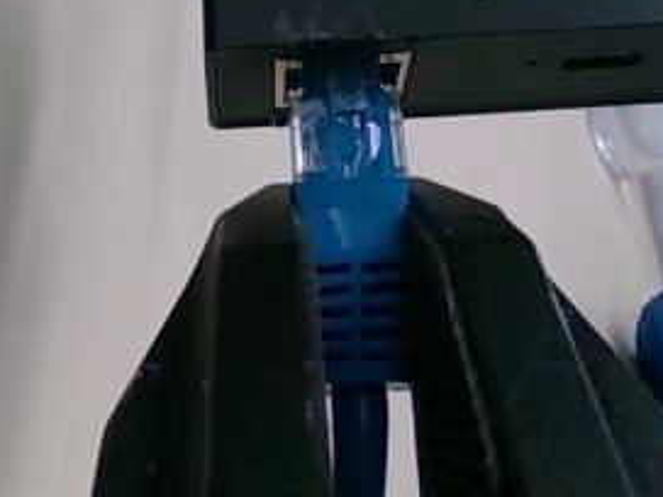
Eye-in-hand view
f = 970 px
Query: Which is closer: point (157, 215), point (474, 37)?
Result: point (474, 37)
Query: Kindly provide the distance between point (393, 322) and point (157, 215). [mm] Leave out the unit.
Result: 201
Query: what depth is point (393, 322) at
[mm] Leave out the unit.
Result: 91
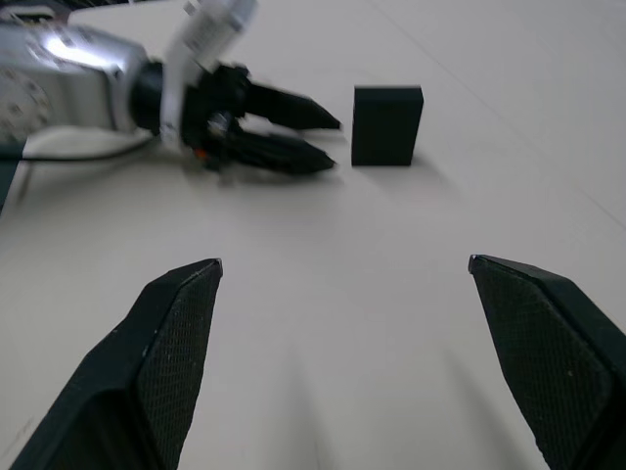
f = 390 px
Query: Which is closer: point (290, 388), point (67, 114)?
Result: point (290, 388)
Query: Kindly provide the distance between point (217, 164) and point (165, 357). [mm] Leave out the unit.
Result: 222
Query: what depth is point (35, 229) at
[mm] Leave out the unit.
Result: 255
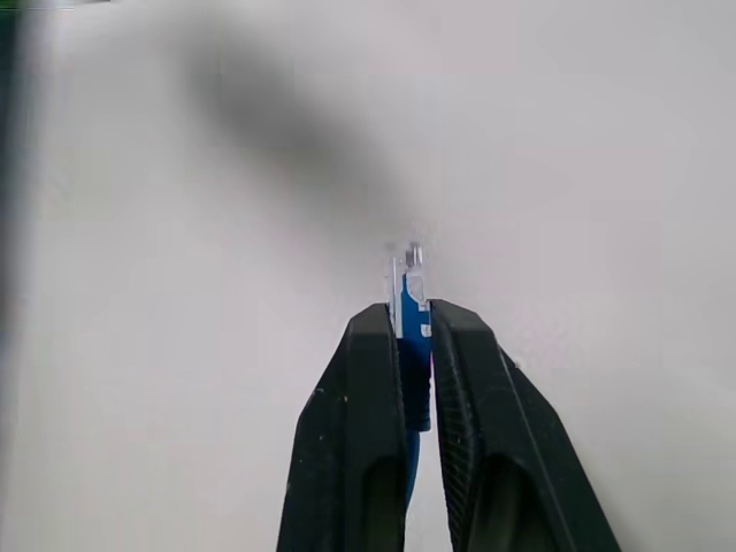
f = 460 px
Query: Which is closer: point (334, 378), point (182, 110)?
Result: point (334, 378)
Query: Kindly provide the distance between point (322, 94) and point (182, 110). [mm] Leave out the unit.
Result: 89
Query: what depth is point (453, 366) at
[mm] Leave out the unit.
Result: 71
